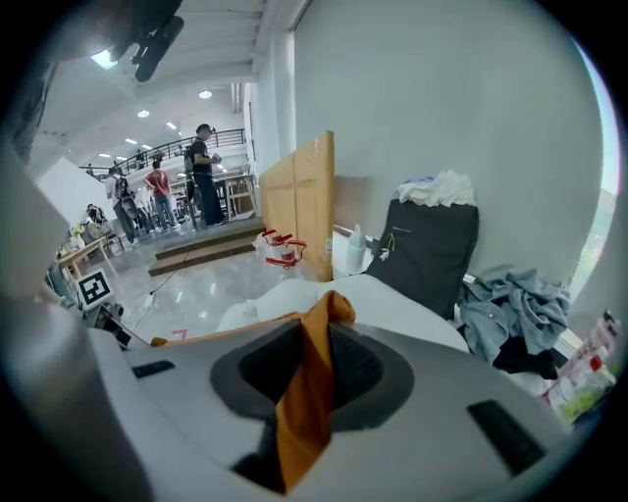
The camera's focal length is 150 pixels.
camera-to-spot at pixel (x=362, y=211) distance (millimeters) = 769
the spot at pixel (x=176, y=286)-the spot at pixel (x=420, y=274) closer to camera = spot at pixel (x=420, y=274)
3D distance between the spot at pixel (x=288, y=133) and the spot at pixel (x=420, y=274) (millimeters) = 1423
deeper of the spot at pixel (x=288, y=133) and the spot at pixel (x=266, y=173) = spot at pixel (x=266, y=173)
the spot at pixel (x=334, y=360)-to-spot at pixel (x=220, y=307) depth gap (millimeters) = 947
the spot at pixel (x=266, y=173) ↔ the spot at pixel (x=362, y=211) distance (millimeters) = 1419
